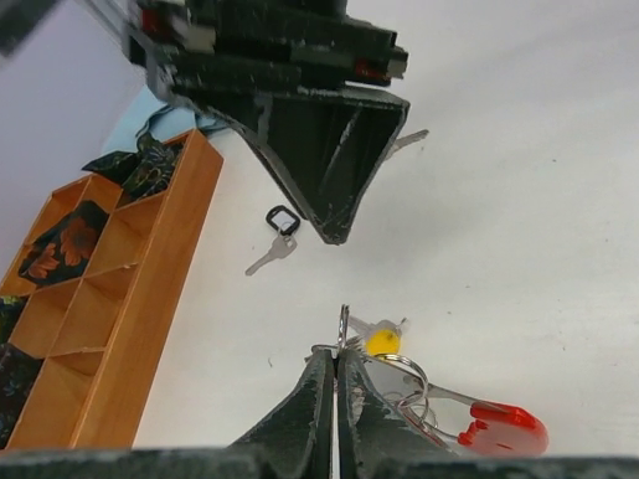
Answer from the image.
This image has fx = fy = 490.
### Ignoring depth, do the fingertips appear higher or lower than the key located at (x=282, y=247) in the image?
Lower

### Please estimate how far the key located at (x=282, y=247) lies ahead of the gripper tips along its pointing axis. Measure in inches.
Approximately 8.5 inches

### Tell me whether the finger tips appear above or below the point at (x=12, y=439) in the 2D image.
Above

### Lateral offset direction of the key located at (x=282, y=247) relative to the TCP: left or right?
Left

